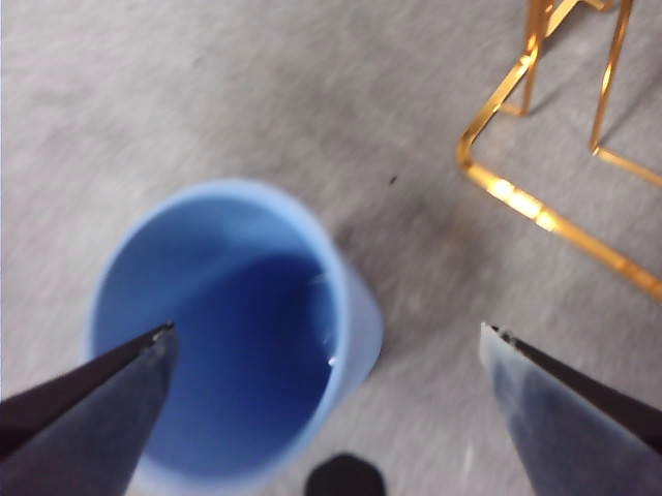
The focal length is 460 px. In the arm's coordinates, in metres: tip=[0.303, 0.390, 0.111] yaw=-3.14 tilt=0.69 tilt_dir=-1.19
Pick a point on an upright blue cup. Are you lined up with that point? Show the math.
Upright blue cup: at (222, 331)
Going straight down, the gripper lands at: (356, 341)
Gap right in the image ≈ -0.061 m
Gap up in the image ≈ 0.006 m
Image right, in the arm's axes = (cos(yaw), sin(yaw)) = (cos(-3.14), sin(-3.14)) = (-1.000, -0.002)
Image up, in the arm's axes = (-sin(yaw), cos(yaw)) = (0.002, -1.000)
Move = gap right · image right + gap up · image up = -0.061 · (-1.000, -0.002) + 0.006 · (0.002, -1.000) = (0.061, -0.006) m
Target = tip + move = (0.303, 0.390) + (0.061, -0.006) = (0.364, 0.384) m
Length of the move = √(0.061² + (-0.006)²) = 0.061 m
Lined up (within 0.02 m)? 0.061 ≥ 0.02, so no
